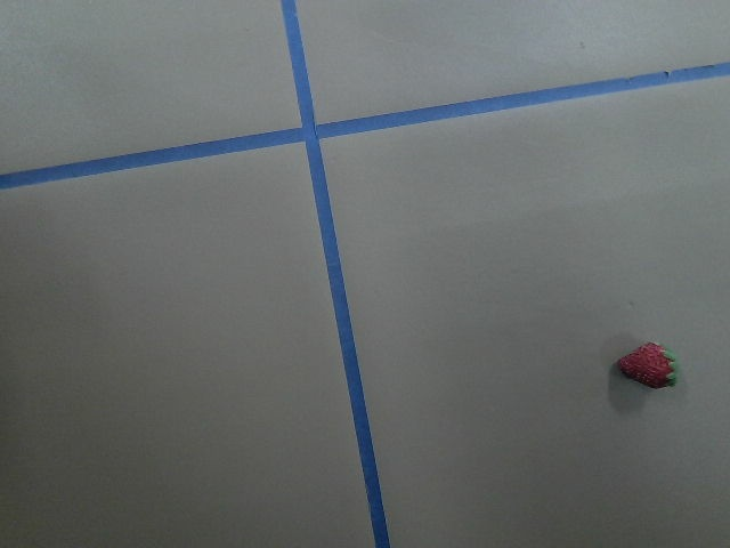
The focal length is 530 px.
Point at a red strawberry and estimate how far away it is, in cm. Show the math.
Location: (650, 364)
Edges: (642, 383), (659, 345)
Apparent size = √((659 - 642)² + (383 - 345)²) = 42 px
True size ≈ 2.9 cm
Depth = focal length · true size / apparent size = 530 · 2.9 / 42 = 36.6 cm
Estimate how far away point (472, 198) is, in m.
0.378
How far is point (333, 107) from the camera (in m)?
0.374
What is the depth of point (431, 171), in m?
0.377
